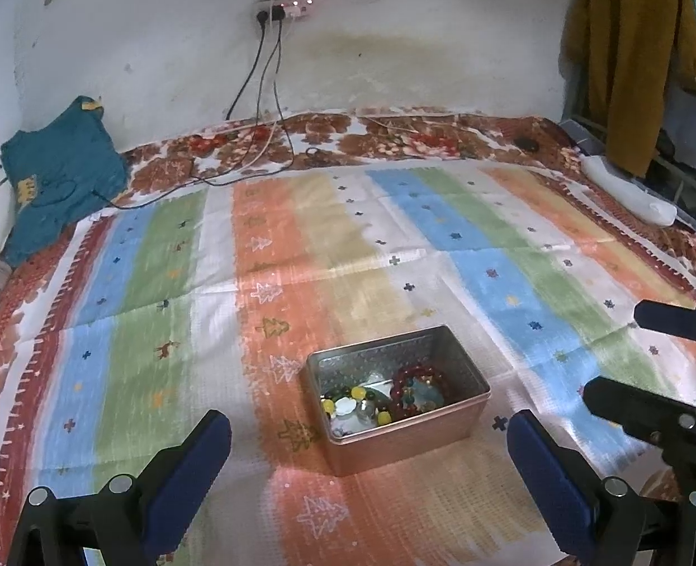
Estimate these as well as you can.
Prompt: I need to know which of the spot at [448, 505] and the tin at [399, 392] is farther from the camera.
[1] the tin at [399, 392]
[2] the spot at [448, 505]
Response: 1

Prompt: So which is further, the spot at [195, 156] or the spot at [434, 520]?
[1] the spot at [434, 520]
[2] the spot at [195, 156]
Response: 2

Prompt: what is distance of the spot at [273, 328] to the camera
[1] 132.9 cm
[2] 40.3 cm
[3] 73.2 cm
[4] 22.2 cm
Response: 2

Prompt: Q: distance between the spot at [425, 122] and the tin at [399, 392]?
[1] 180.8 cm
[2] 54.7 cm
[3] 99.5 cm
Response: 3

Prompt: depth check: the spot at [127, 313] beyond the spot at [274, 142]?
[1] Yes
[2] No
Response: 2

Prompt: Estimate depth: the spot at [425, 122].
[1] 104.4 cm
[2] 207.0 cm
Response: 1

